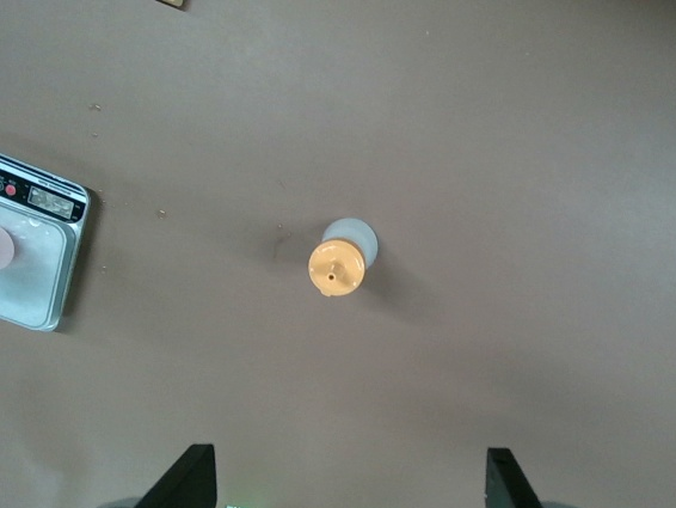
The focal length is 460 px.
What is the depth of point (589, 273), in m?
0.583
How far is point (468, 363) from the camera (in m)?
0.615
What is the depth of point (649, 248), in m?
0.574
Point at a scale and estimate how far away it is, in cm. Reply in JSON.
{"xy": [43, 208], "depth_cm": 57.0}
